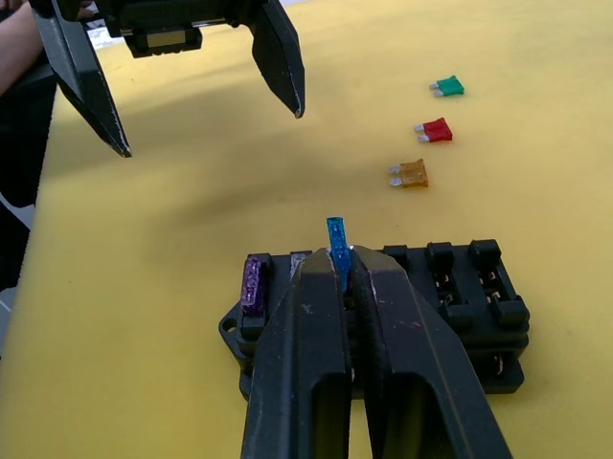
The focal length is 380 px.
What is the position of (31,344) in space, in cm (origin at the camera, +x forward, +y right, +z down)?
(15.4, -11.6, 4.9)

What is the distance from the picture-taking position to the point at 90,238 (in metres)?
0.191

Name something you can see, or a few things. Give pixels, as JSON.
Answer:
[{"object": "teal fuse", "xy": [334, 251]}]

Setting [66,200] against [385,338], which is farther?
[66,200]

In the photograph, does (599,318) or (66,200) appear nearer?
(599,318)

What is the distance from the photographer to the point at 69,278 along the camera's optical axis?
175 millimetres

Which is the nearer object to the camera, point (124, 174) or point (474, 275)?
point (474, 275)

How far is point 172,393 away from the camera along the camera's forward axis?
0.134 m

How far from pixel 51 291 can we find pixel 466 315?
0.177 metres

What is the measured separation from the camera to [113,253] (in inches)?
7.17

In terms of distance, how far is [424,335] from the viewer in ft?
0.210

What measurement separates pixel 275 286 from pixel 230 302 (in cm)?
4.0

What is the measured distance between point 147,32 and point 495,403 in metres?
0.212

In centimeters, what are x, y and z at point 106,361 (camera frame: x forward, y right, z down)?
(14.5, -7.9, 5.3)

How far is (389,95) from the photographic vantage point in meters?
0.253

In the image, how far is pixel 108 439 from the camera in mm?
126

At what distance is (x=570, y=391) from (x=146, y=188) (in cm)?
21.4

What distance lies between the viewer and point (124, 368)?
142mm
